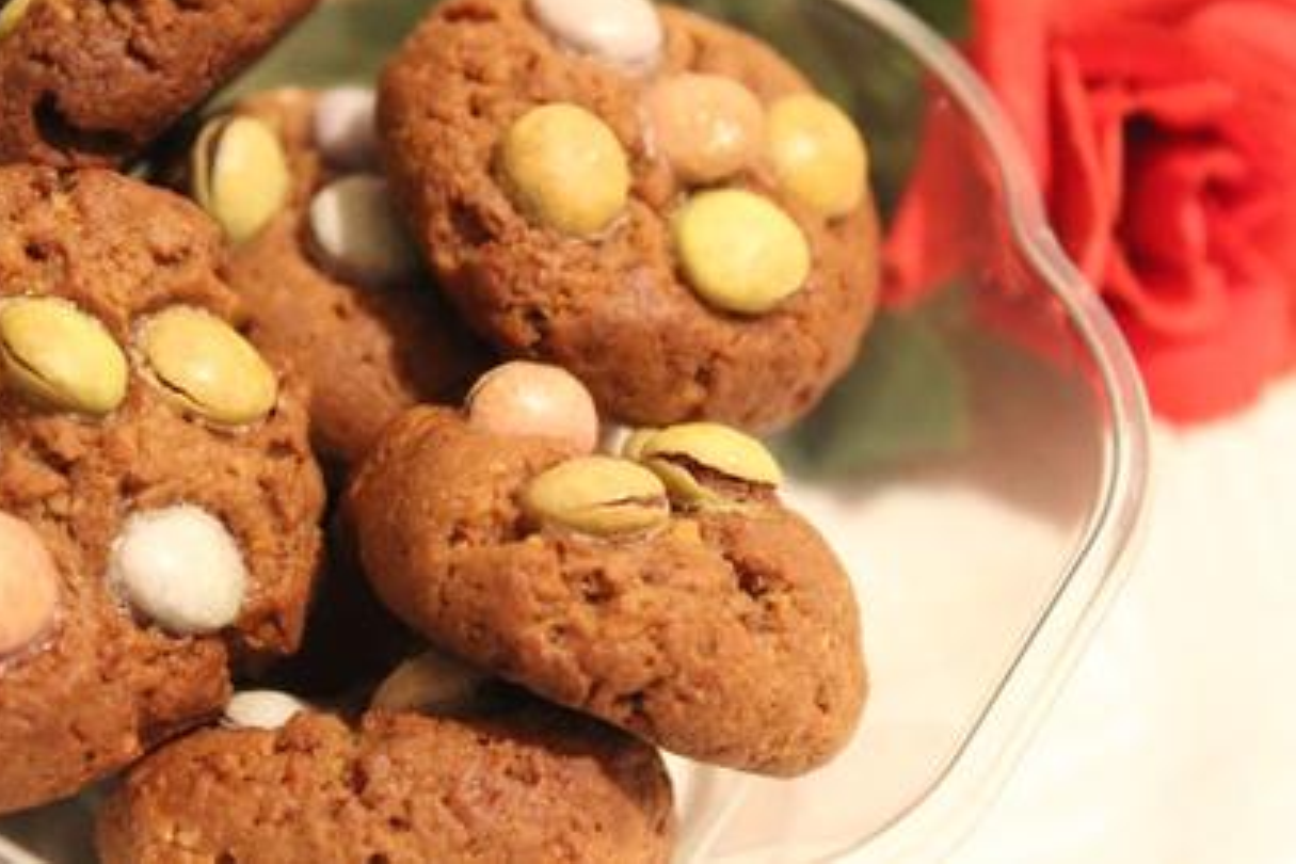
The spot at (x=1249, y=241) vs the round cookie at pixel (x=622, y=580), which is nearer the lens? round cookie at pixel (x=622, y=580)
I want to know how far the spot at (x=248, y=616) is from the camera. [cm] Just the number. 31.1
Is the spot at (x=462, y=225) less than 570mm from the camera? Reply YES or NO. YES
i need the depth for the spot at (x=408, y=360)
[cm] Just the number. 34.6
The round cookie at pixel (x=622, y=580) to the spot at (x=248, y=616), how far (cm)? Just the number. 4.2
